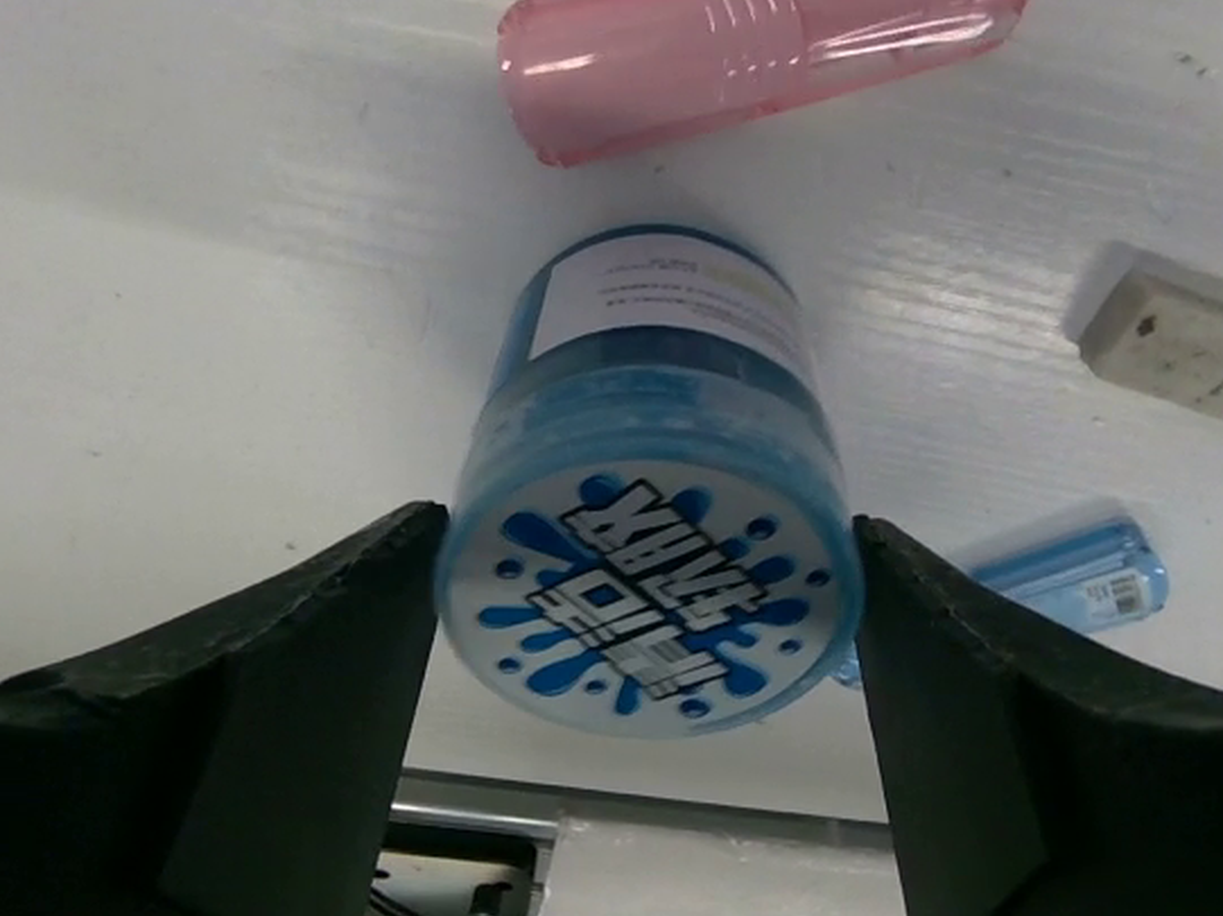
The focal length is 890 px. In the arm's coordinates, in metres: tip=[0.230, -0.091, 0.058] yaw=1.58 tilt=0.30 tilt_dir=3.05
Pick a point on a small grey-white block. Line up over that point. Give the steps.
Small grey-white block: at (1167, 342)
Going straight down, the gripper lands at: (642, 530)
Error right in the image: about 0.102 m
Error up in the image: about 0.016 m
Image right, in the arm's axes = (cos(yaw), sin(yaw)) = (cos(1.58), sin(1.58)) = (-0.009, 1.000)
Image up, in the arm's axes = (-sin(yaw), cos(yaw)) = (-1.000, -0.009)
Move = error right * image right + error up * image up = 0.102 * (-0.009, 1.000) + 0.016 * (-1.000, -0.009) = (-0.017, 0.102) m
Target = tip + move = (0.230, -0.091) + (-0.017, 0.102) = (0.213, 0.011) m
Length of the move = sqrt((-0.017)^2 + 0.102^2) = 0.103 m
Lined up to begin with (within 0.02 m)? 0.103 >= 0.02, so no
